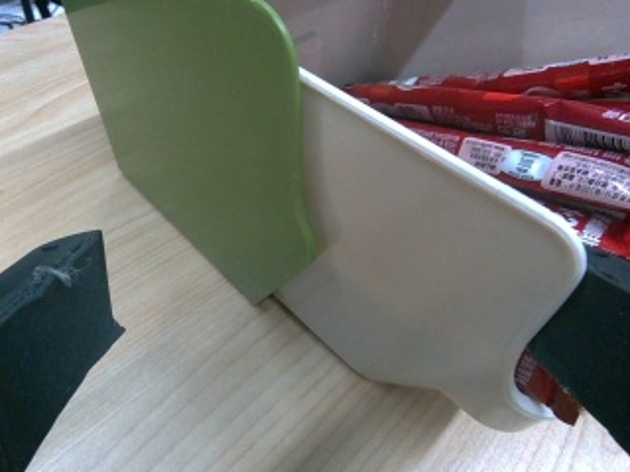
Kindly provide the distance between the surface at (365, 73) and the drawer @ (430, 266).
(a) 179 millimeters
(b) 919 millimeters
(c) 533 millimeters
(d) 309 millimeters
a

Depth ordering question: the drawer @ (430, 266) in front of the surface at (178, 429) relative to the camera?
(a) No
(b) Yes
b

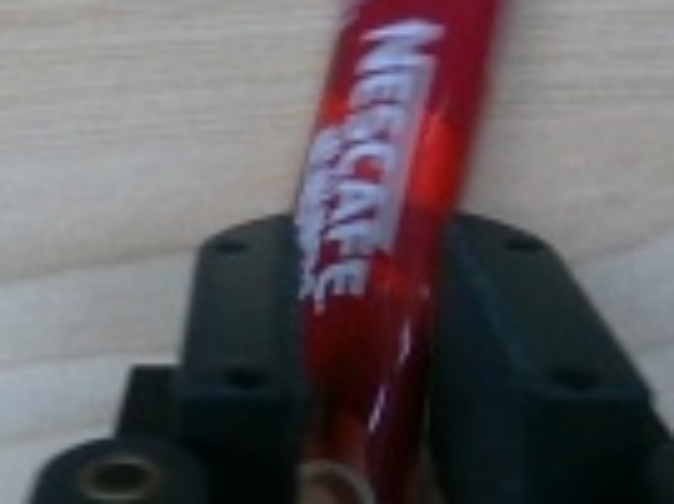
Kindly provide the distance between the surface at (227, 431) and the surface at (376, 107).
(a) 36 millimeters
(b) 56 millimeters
b

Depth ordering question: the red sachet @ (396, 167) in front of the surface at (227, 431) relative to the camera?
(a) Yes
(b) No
b

